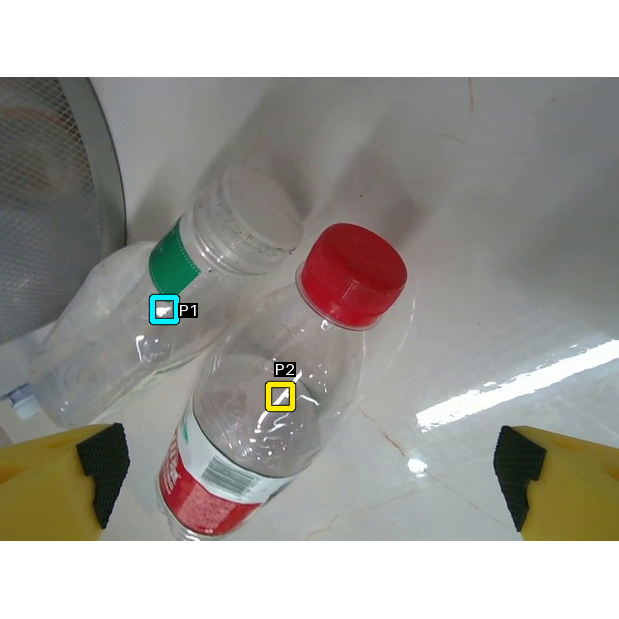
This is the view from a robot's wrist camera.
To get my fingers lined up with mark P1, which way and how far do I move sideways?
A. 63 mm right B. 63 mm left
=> B
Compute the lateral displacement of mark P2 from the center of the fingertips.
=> 13 mm left
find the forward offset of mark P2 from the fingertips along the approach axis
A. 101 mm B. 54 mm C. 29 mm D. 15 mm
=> B
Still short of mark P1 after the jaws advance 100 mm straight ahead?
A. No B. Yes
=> A
